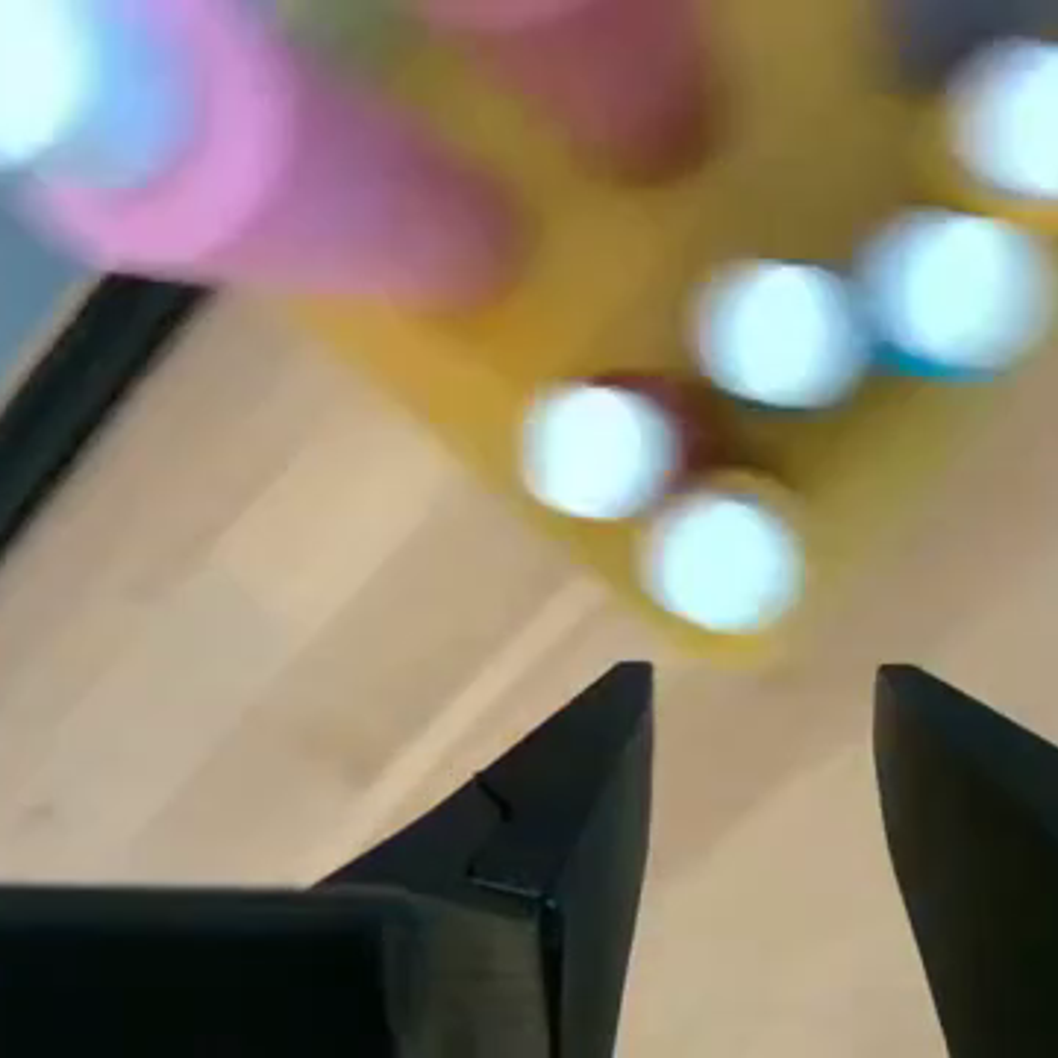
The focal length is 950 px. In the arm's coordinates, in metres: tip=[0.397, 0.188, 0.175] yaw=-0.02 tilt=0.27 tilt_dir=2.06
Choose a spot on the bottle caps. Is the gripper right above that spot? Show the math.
Bottle caps: pixel (724, 553)
Spot straight below the gripper: (779, 588)
Error right in the picture: about -0.011 m
Error up in the picture: about 0.008 m
Picture right, in the arm's axes = (cos(yaw), sin(yaw)) = (cos(-0.02), sin(-0.02)) = (1.000, -0.020)
Picture up, in the arm's axes = (-sin(yaw), cos(yaw)) = (0.020, 1.000)
Move = error right * picture right + error up * picture up = -0.011 * (1.000, -0.020) + 0.008 * (0.020, 1.000) = (-0.011, 0.008) m
New position = tip + move = (0.397, 0.188) + (-0.011, 0.008) = (0.386, 0.196) m
Distance to move = sqrt((-0.011)^2 + 0.008^2) = 0.014 m
Lined up (within 0.02 m)? 0.014 < 0.02, so yes
